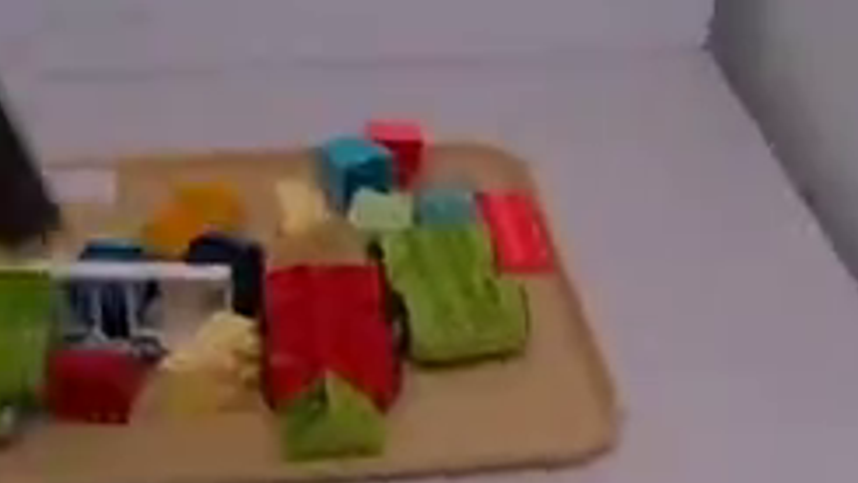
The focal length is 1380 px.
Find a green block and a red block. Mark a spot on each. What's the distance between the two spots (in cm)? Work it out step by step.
Green block: pixel (460, 302), depth ~ 65.3 cm
Red block: pixel (89, 379), depth ~ 59.9 cm
Gap across the image ~ 16.7 cm
Depth gap = 65.3 - 59.9 = 5.4 cm
Distance = sqrt(gap across the image**2 + depth gap**2) = sqrt(16.7**2 + 5.4**2) = 17.6 cm
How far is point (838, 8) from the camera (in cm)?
77.5
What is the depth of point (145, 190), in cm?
75.5
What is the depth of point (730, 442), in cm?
62.3
